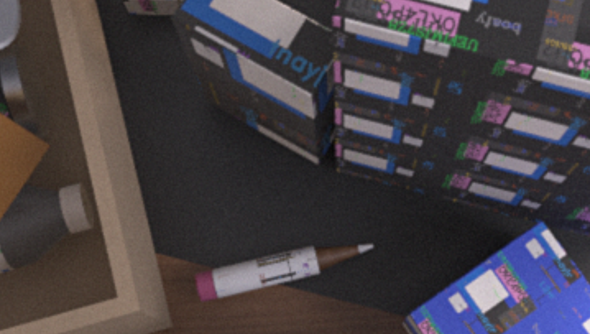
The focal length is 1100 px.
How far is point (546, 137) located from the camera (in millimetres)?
542

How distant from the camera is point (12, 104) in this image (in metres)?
0.709

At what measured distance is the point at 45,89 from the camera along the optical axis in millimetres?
775

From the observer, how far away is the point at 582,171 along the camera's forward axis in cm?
58.6

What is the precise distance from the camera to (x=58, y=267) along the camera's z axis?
2.454 ft

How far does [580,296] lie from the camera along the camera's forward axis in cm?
66.2
